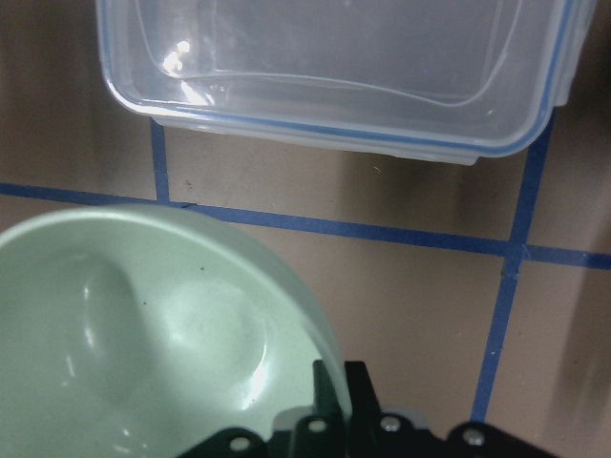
Input: How far from the camera would you say the point at (452, 246) is?
a: 0.281 m b: 0.176 m
Output: a
Input: Estimate the real-world distance between the point at (219, 182) and the point at (41, 77).
a: 0.209 m b: 0.144 m
Output: b
Input: What's the depth to the point at (528, 73)?
a: 0.799 m b: 0.387 m c: 0.188 m d: 0.091 m
Output: c
Input: Given 0.14 m, is the point at (41, 77) nearer the camera than that?
a: No b: Yes
Output: a
Input: Could you estimate how far the point at (219, 182) is from the camera?
a: 0.303 m b: 1.075 m c: 0.571 m d: 2.024 m
Output: a
Input: the camera and the point at (309, 400) less than 0.07 m apart?
a: Yes b: No
Output: b
Input: Compared with the point at (89, 325), is the point at (455, 179) closer to the camera?
a: No b: Yes
Output: a
